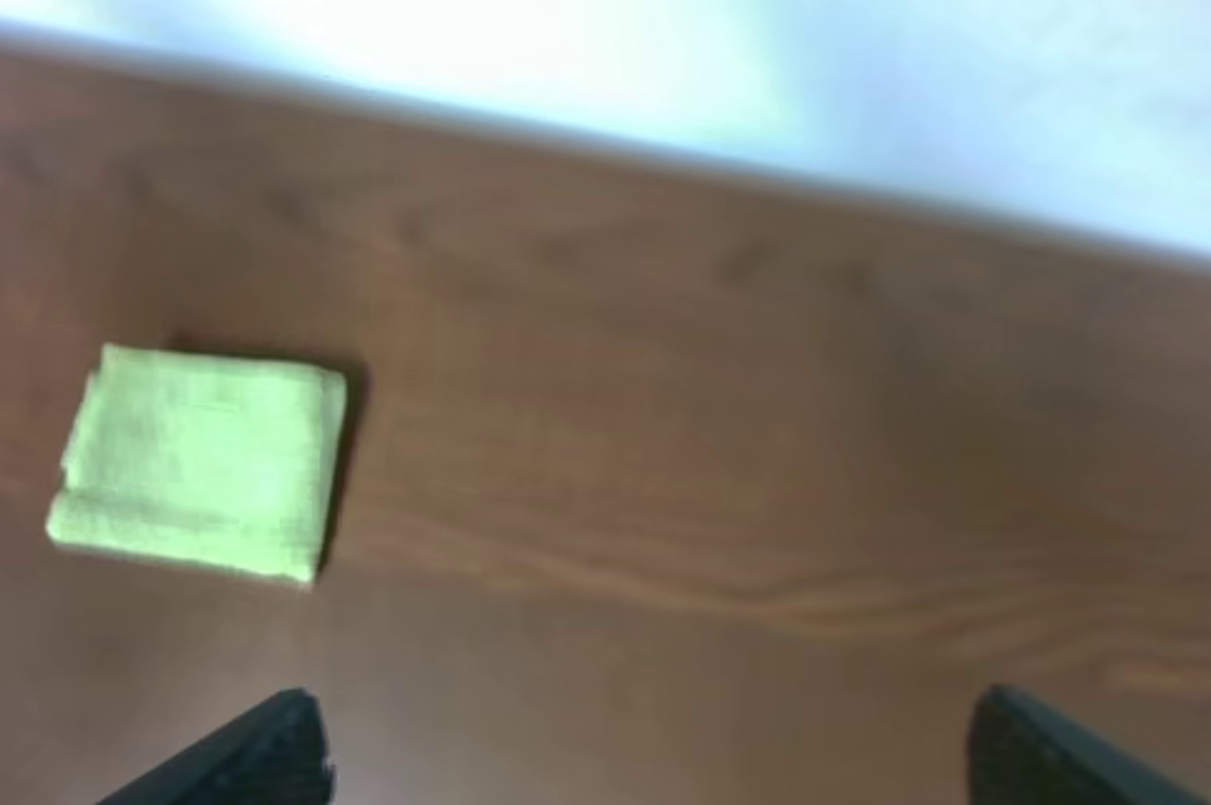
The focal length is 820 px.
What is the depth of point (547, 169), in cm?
62.9
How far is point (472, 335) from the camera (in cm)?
57.6
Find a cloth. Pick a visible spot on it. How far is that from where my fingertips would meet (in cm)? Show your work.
Where the fingertips would meet: pixel (632, 749), depth ≈ 9.5 cm
Cloth: pixel (197, 464), depth ≈ 49.0 cm
Ahead = object depth − fingertip depth = 49.0 − 9.5 = 39.5 cm
Right of the fingertips ≈ -26.3 cm
Down from the fingertips ≈ -2.6 cm
Distance = √(ahead² + right² + down²) = √(39.5² + (-26.3)² + (-2.6)²) = 47.5 cm
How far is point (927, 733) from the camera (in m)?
0.517
